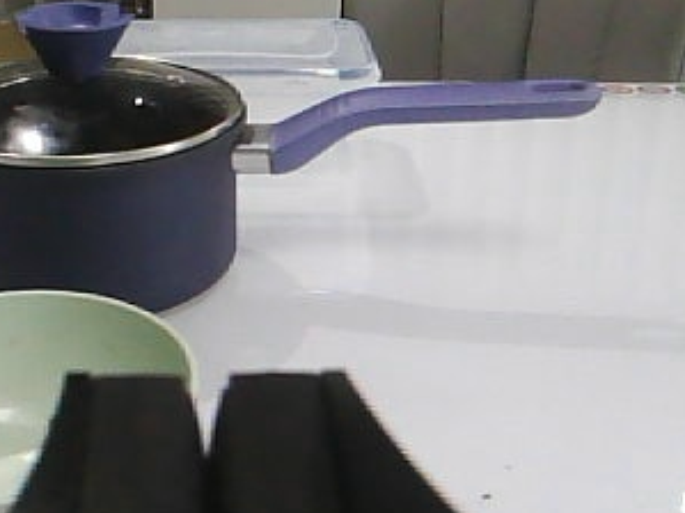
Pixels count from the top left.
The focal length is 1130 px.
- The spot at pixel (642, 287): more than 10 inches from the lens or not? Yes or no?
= yes
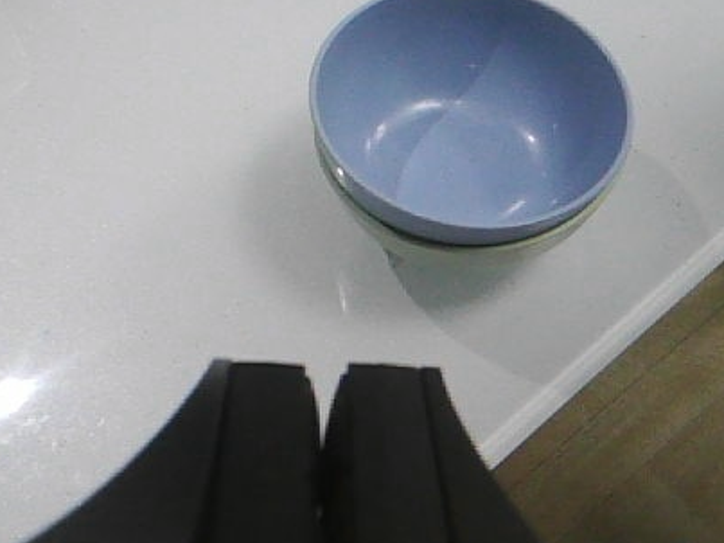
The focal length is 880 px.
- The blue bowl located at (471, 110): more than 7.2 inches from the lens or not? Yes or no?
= yes
